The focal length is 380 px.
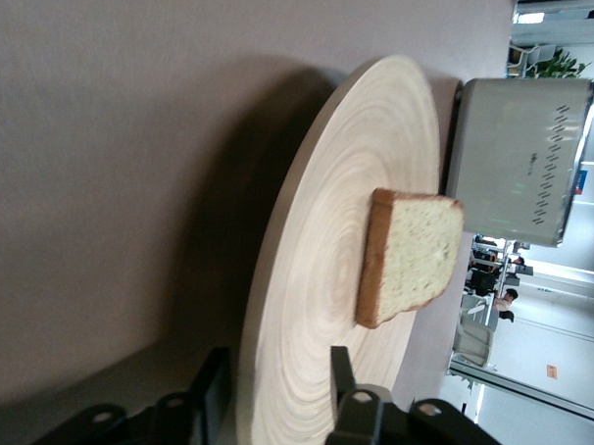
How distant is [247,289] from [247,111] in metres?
0.092

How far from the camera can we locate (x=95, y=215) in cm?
12.7

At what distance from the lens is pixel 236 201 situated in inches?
7.29

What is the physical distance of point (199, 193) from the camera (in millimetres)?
163

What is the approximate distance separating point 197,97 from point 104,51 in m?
0.040

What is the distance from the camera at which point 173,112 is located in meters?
0.146

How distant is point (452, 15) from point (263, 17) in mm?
403

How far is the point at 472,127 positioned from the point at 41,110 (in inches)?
23.68

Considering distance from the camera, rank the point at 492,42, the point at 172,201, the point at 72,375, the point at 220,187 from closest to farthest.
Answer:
1. the point at 72,375
2. the point at 172,201
3. the point at 220,187
4. the point at 492,42

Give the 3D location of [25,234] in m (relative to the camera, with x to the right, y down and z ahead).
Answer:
(-0.078, 0.004, 0.110)

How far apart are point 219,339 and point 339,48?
7.57 inches

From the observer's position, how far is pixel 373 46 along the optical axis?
0.954 feet

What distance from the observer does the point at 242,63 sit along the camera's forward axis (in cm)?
17.3

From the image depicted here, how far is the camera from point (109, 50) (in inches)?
4.75

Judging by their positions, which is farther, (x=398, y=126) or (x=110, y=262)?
(x=398, y=126)

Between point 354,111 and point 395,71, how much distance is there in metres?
0.048

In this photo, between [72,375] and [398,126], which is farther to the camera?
[398,126]

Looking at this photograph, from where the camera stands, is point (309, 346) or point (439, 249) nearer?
point (309, 346)

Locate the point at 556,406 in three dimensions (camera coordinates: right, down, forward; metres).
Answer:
(0.818, 0.580, 1.168)

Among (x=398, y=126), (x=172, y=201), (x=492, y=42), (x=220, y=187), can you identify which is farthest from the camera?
(x=492, y=42)

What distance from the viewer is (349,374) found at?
0.440ft

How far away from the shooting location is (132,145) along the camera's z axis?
13.4cm

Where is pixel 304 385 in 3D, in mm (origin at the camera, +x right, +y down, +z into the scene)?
(5, 101, 233)
